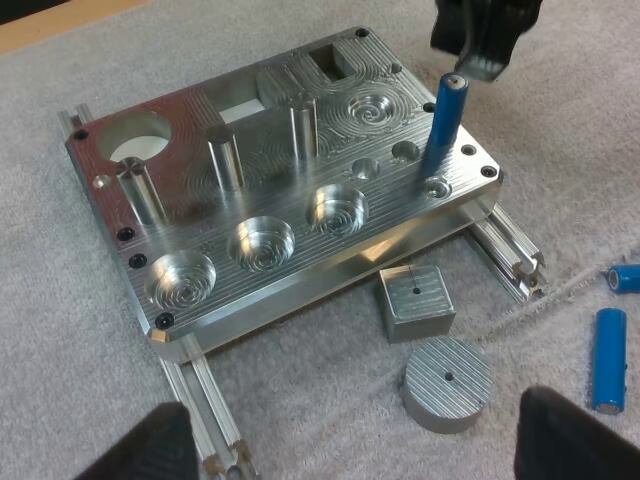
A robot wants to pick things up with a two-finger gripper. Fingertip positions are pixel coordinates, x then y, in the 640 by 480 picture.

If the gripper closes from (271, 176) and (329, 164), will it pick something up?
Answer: No

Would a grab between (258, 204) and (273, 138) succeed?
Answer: No

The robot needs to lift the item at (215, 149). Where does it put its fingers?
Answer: [[197, 174], [257, 162]]

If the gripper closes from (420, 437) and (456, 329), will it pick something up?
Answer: No

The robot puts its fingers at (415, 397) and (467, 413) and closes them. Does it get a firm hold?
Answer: No

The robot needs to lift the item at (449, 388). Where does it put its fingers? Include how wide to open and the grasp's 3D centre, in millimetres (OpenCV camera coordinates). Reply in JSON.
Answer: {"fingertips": [[388, 367], [501, 415]], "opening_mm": 71, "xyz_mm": [67, 84, 368]}

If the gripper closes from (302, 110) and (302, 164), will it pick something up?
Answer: Yes

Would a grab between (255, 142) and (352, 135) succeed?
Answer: Yes

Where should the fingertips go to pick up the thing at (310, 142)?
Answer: [[284, 155], [322, 117]]

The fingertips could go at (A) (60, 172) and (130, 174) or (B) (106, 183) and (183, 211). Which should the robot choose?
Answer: B

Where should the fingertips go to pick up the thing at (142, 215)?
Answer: [[112, 209], [173, 186]]

